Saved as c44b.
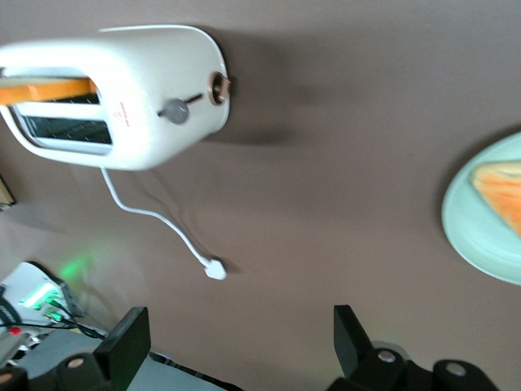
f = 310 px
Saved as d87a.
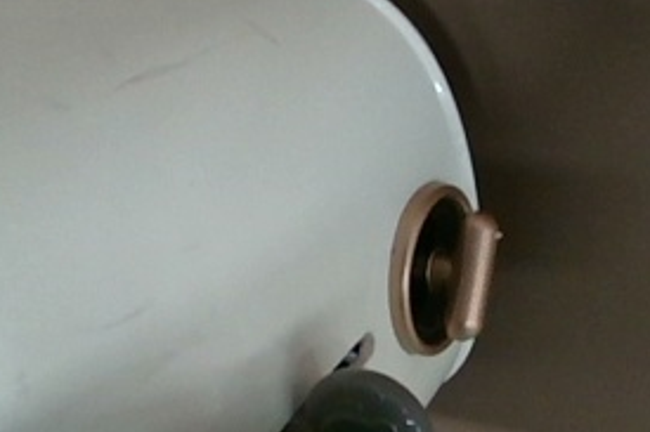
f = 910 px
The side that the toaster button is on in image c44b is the left.
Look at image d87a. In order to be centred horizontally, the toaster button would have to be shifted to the left.
